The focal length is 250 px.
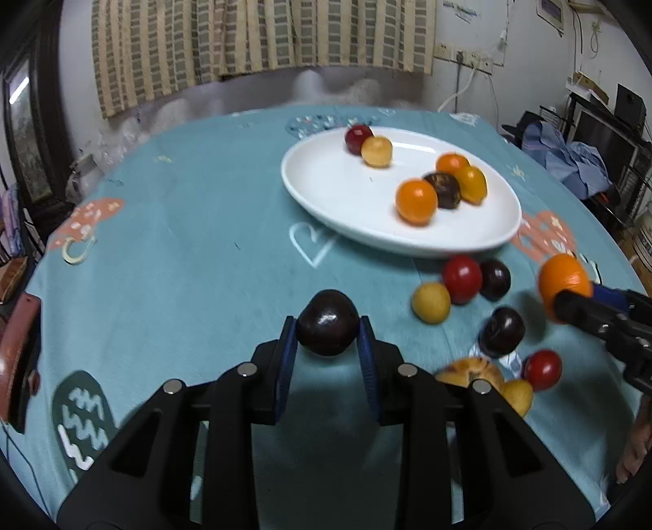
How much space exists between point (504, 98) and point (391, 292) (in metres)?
1.408

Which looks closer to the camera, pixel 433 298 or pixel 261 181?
pixel 433 298

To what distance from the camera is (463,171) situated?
227 mm

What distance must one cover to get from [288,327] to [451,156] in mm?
270

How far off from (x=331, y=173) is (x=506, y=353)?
0.243 m

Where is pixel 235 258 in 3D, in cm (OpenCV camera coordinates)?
(-7.1, 0.0, 18.8)

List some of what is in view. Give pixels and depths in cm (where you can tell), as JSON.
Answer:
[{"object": "white oval plate", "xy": [338, 191], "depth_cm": 24.9}, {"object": "dark plum", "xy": [326, 309], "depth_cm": 11.0}, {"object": "striped curtain", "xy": [261, 36]}]

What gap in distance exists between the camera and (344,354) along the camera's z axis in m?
0.137

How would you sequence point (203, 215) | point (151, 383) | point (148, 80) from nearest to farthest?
point (151, 383), point (203, 215), point (148, 80)

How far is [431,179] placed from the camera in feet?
0.732

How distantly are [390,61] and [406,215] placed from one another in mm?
840

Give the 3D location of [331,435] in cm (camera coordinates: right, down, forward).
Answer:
(0.3, 8.9, 10.4)

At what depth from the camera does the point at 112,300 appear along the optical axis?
151 mm

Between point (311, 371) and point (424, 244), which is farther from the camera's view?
point (424, 244)

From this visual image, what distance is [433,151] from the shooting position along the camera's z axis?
0.306 metres

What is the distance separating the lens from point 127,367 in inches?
4.60

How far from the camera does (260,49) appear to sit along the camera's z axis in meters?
0.599

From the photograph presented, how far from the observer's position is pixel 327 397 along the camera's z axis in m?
0.119
